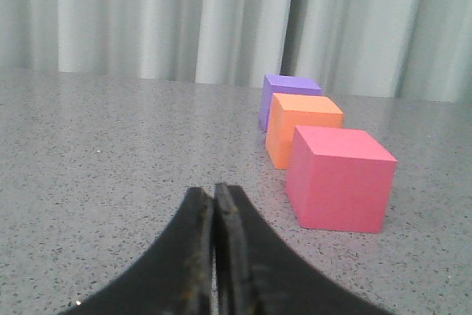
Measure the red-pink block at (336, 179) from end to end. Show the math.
Real size ≈ 8.4 cm
Edges: (286, 175), (391, 184)
Size in the image = sqrt((391 - 286)^2 + (184 - 175)^2) = 105 px
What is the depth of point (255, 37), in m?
0.711
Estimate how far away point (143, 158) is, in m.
0.397
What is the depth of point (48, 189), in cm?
32.7
